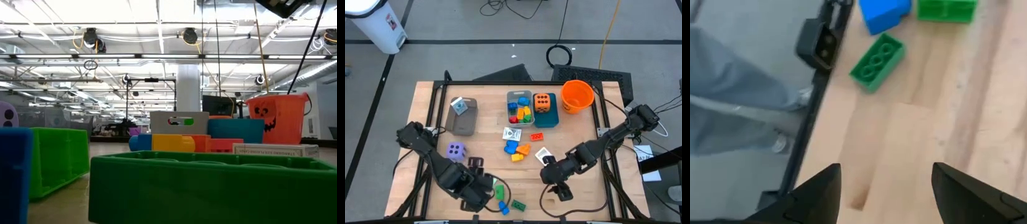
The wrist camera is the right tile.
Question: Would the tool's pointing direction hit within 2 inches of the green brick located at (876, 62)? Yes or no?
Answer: Yes

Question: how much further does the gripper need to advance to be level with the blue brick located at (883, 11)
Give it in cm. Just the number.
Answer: 19.9

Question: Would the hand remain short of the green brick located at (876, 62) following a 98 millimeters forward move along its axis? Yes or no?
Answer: Yes

